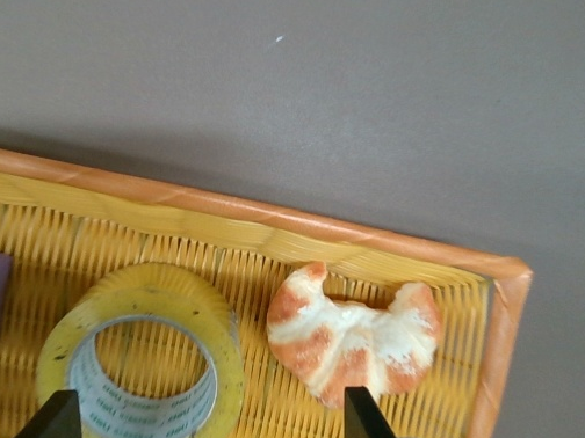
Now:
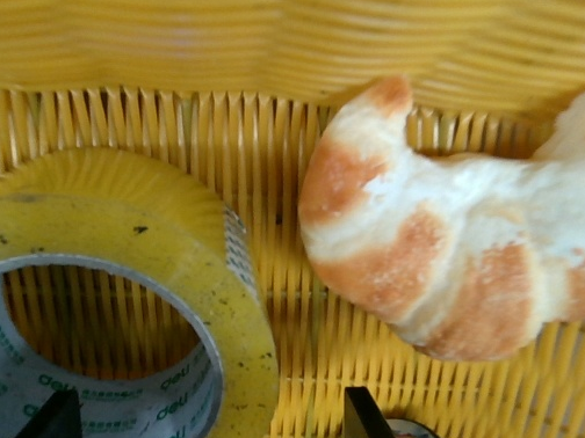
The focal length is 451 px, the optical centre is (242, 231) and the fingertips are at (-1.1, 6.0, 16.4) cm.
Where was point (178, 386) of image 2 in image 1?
[182, 405]
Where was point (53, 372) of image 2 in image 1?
[110, 385]
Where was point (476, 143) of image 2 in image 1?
[365, 295]
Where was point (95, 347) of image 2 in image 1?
[136, 375]
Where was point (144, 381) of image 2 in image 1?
[161, 401]
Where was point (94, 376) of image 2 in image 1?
[132, 392]
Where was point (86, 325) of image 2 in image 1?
[134, 361]
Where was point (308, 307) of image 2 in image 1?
[264, 373]
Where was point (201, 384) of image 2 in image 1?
[199, 402]
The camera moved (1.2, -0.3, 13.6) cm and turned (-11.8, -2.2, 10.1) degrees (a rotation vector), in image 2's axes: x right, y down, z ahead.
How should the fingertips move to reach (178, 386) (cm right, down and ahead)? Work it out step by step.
Same point in image 1: (182, 405)
Lens distortion: small
Corrected for the turn = (182, 405) rotated by (11.8, 2.2, -10.1) degrees = (224, 311)
Shift in y = 311 - 386 = -75 px
Pixels from centre = 311 - 231 = 80 px
Depth = (focal length · move down - pixels from centre · move ahead) / shift = (451 · (-0.3) - 80 · 13.6) / (-75) = (-135.3 - 1088) / (-75) = -1223.3 / (-75) = 16.3 cm
Right of the camera = (x - centre x) · depth / focal length = (178 - 242) · 16.3 / 451 = -2.3 cm
Down from the camera = (y - centre y) · depth / focal length = (386 - 231) · 16.3 / 451 = 5.6 cm
From the fingertips = (right, down, depth) - fingertips = (-2.3, 5.6, 16.3) - (-1.1, 6.0, 16.4) = (-1.2, -0.4, -0.1) cm
Would the fingertips close on that exact spot? yes
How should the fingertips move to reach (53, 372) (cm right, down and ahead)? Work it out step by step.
Same point in image 1: (110, 385)
Lens distortion: small
Corrected for the turn = (110, 385) rotated by (11.8, 2.2, -10.1) degrees = (154, 304)
Shift in x = 154 - 53 = 101 px
Pixels from centre = 154 - 242 = -88 px
Depth = (focal length · move right - pixels from centre · move ahead) / shift = (451 · 1.2 - (-88) · 13.6) / 101 = (541.2 - (-1196.8)) / 101 = 1738 / 101 = 17.2 cm
Right of the camera ≈ -7.3 cm
Down from the camera ≈ 5.5 cm
From the fingertips = (right, down, depth) - fingertips = (-7.3, 5.5, 17.2) - (-1.1, 6.0, 16.4) = (-6.2, -0.5, 0.8) cm
Would the fingertips close on that exact spot? no
